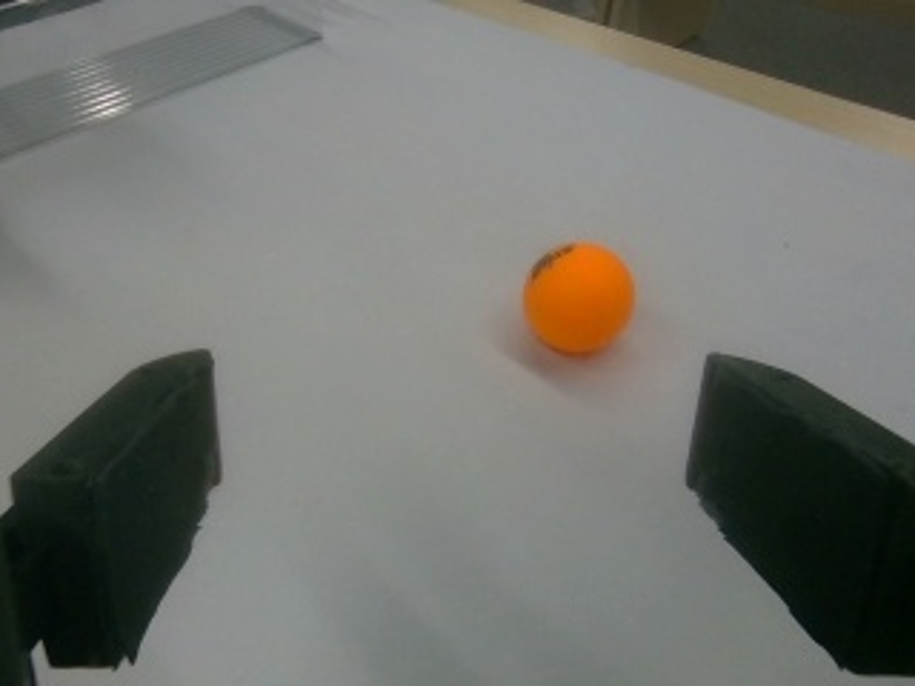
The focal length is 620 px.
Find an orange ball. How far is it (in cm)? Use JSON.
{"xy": [581, 292], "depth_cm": 21.8}
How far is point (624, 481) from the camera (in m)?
0.206
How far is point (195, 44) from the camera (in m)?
0.450
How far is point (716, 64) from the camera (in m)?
0.464
